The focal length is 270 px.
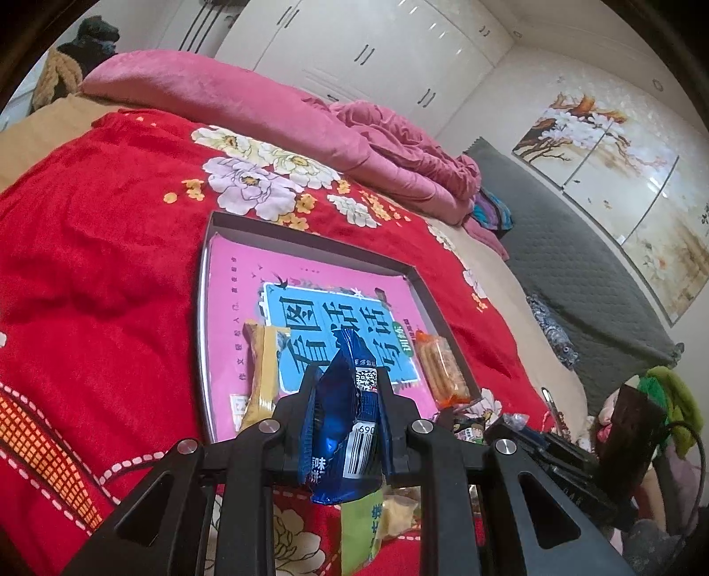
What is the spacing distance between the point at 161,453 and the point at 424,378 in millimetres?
279

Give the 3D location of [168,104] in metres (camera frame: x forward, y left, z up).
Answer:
(0.359, 0.376, 0.416)

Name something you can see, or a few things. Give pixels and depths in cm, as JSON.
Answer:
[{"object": "green packet", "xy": [361, 527], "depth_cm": 12.9}, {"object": "shallow grey box", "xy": [313, 239], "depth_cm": 32.0}, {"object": "grey headboard", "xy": [572, 275], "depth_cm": 115.0}, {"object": "yellow snack packet", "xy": [262, 370], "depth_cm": 16.6}, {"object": "blue snack packet", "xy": [344, 426], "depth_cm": 9.6}, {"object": "orange cracker packet", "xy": [443, 368], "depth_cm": 30.2}]

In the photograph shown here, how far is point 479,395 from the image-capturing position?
0.30m

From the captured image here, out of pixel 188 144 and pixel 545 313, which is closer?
pixel 188 144

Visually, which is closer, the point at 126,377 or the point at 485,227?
the point at 126,377

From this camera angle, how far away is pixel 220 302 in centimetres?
21.7

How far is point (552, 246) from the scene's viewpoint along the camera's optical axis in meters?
1.28

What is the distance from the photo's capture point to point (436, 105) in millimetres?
2229

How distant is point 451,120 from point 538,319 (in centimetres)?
245.4

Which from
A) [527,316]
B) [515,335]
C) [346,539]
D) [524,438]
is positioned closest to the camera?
[346,539]

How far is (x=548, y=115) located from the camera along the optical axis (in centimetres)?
141.2

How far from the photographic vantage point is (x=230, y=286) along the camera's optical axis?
0.23m

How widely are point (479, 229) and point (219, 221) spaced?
1.45m

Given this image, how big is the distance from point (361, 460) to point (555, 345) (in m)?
1.24

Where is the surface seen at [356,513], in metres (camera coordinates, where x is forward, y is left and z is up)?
(0.134, -0.005, -0.130)

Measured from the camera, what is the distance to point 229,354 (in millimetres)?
195

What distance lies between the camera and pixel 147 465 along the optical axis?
101 millimetres
